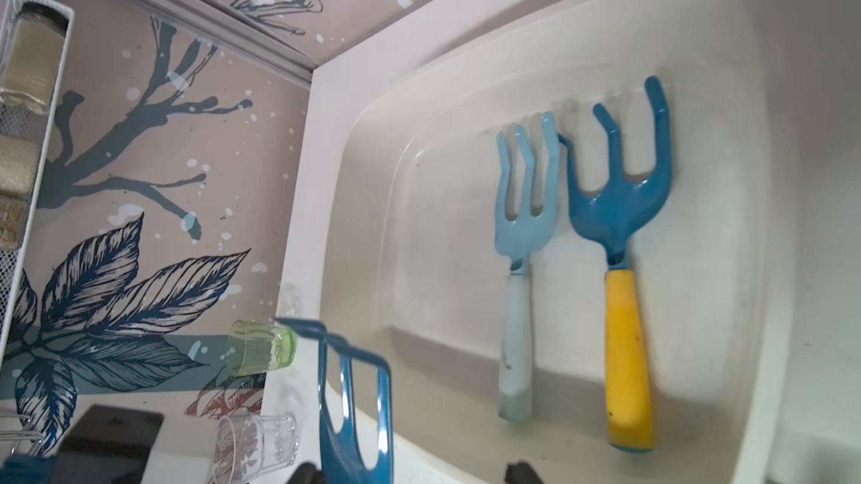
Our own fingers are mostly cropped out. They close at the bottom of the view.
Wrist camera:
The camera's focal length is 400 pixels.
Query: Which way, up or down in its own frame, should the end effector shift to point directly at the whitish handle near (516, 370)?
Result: down
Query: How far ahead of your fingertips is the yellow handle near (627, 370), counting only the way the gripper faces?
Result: 12.6 centimeters
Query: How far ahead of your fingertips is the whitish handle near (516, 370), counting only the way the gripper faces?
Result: 16.9 centimeters
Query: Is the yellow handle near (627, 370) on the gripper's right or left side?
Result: right
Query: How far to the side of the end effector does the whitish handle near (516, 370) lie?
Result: 7.8 centimeters right
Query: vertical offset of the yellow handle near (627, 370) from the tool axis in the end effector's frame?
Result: 8.0 centimeters down
